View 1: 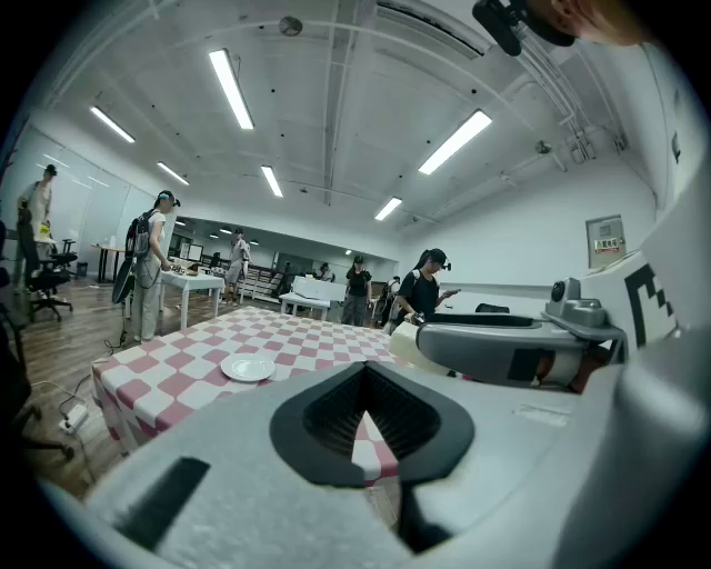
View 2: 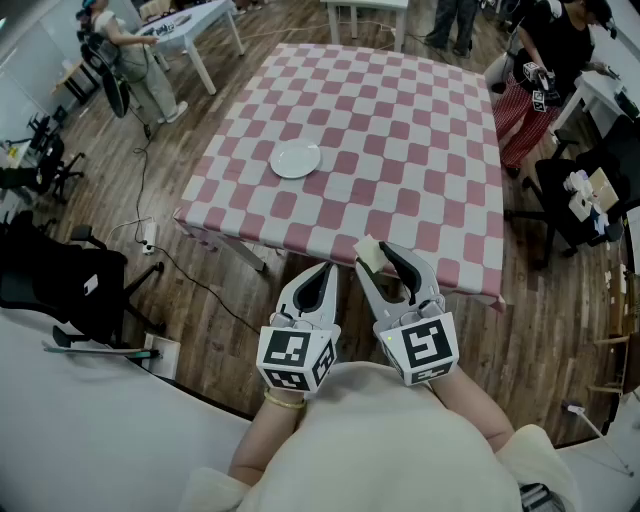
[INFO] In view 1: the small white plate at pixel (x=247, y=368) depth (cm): 39
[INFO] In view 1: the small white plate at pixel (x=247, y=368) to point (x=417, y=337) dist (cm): 49
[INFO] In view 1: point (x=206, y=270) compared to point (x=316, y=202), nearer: point (x=206, y=270)
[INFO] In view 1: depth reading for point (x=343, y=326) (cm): 111
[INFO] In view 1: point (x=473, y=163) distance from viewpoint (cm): 208
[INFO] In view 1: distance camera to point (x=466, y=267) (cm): 283
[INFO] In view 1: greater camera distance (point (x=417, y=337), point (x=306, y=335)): point (x=306, y=335)
